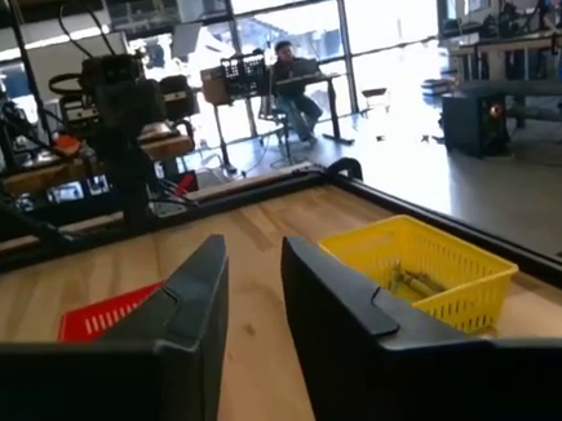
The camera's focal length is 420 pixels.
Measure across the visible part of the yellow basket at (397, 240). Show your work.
Real size ≈ 15.5 cm
Opposite edges: (346, 232), (501, 303)
Size in pixels = sqrt((501 - 346)^2 + (303 - 232)^2) = 170 px
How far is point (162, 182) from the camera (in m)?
0.801
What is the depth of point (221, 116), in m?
4.350
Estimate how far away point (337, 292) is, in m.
0.074
